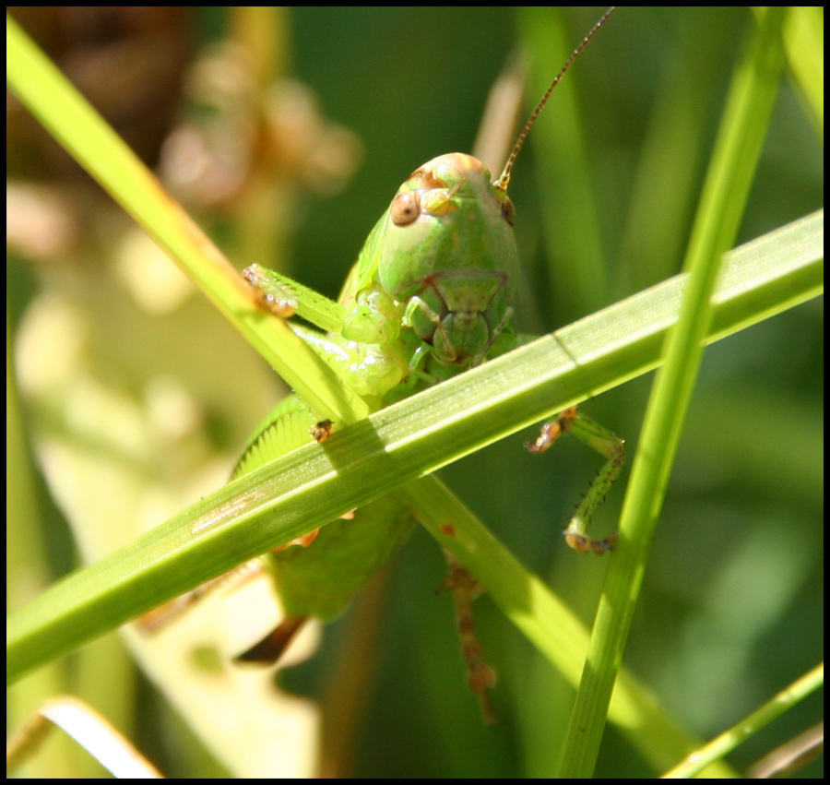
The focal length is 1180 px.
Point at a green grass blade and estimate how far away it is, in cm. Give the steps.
Position in the image: (405, 446)
Endpoints: (12, 639), (820, 241)
Size in the image = √((820 − 12)² + (639 − 241)²) = 901 px
Physical size ≈ 2.4 cm
Depth = focal length × physical size / size in the image = 1180 × 2.4 / 901 = 3.1 cm
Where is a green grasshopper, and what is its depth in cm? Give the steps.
Position in the image: (409, 350)
Endpoints: (271, 660), (609, 13)
Size in the image = √((609 − 271)² + (660 − 13)²) = 730 px
Physical size ≈ 2.5 cm
Depth = focal length × physical size / size in the image = 1180 × 2.5 / 730 = 4.0 cm
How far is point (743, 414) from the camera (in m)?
0.057
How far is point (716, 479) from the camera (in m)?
0.059
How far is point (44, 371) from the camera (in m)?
0.056
